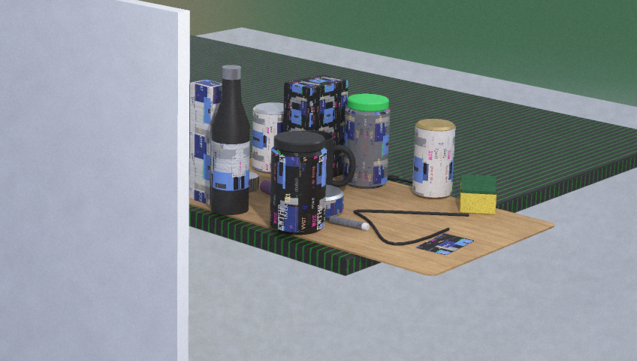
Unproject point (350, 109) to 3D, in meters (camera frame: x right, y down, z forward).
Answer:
(0.053, -0.118, 2.617)

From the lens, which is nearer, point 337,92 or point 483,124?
point 337,92

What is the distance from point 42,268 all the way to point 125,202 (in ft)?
0.720

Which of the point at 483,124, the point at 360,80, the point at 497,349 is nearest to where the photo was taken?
the point at 483,124

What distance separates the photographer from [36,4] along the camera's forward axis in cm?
210.3

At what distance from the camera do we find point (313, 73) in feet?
11.463

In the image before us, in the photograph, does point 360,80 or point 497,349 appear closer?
point 360,80

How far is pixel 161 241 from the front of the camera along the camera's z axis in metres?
2.031

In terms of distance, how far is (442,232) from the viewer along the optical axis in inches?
95.26

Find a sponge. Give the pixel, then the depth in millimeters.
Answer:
(478, 194), 2513 millimeters

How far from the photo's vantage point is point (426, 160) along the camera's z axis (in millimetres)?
2573

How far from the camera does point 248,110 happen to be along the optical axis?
3147 millimetres

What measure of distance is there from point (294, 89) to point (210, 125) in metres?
0.204

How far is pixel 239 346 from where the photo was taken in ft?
14.484

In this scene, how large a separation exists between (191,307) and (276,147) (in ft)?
7.806

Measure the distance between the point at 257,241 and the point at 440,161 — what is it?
1.158 feet

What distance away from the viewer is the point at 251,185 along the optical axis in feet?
8.536

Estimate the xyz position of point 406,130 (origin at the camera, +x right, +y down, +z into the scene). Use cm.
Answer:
(17.0, -9.6, 303.3)
